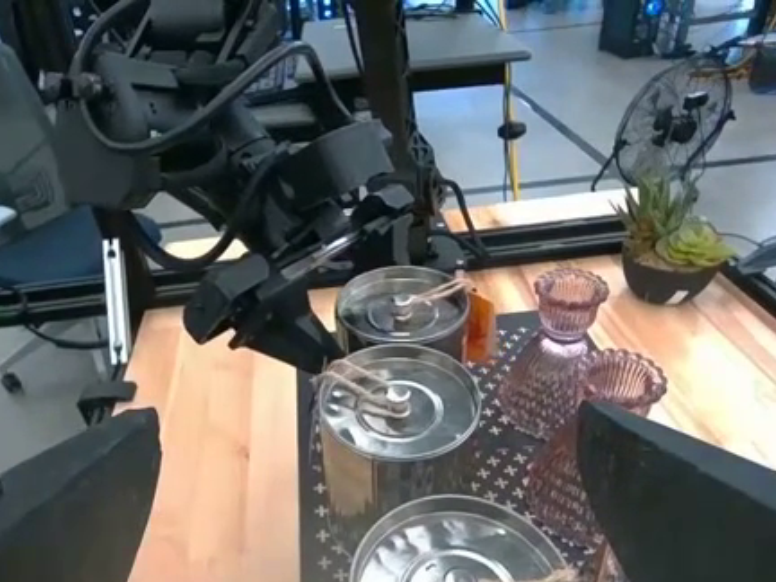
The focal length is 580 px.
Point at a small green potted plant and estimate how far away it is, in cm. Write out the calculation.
Location: (676, 252)
Edges: (628, 193), (698, 293)
Apparent size = √((698 − 628)² + (293 − 193)²) = 122 px
Actual size ≈ 13.8 cm
Depth = focal length × actual size / apparent size = 580 × 13.8 / 122 = 65.6 cm
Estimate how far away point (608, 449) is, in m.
0.096
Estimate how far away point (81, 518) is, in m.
0.077
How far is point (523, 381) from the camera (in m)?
0.358
